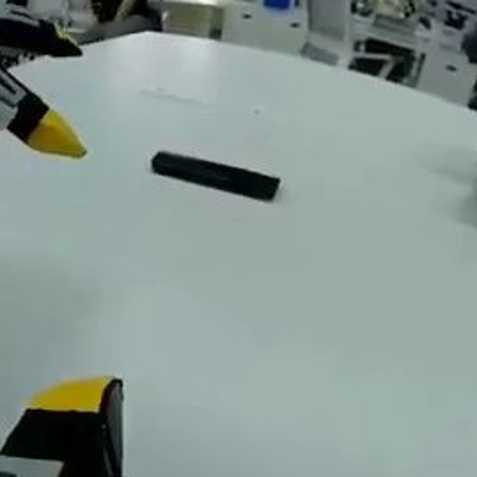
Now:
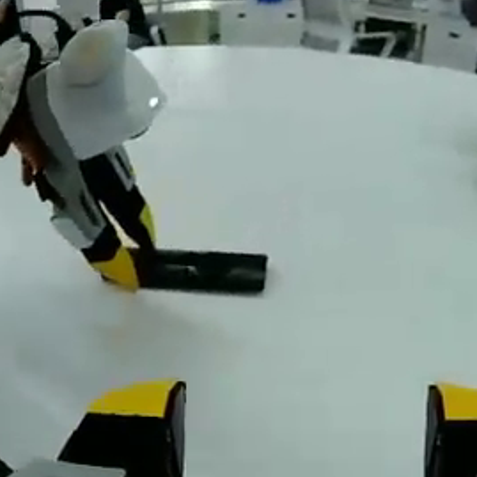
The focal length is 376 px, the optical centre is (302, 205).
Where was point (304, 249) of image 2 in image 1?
[288, 252]
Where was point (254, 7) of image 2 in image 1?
[260, 11]
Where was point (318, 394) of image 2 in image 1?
[292, 398]
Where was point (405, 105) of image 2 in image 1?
[399, 128]
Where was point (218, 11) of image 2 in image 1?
[224, 9]
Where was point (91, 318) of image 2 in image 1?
[63, 291]
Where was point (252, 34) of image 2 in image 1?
[254, 36]
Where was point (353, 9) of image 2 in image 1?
[356, 28]
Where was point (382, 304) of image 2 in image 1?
[362, 316]
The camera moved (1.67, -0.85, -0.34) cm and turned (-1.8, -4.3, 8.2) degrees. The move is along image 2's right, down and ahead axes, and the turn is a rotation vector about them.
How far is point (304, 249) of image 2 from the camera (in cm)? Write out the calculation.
In image 1: (288, 252)
Lens distortion: small
With the camera's turn undone = (288, 252) rotated by (1.8, 4.3, -8.2) degrees = (322, 240)
Shift in x = 322 - 304 = 18 px
Pixels from centre = 322 - 302 = 20 px
Depth = (focal length * move right - pixels from centre * move ahead) / shift = (376 * 1.67 - 20 * (-0.34)) / 18 = (627.92 - (-6.8)) / 18 = 634.72 / 18 = 35.3 cm
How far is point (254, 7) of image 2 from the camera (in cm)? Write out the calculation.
In image 1: (260, 11)
Lens distortion: too large to triangulate
Depth by eye ≈ 241.1 cm
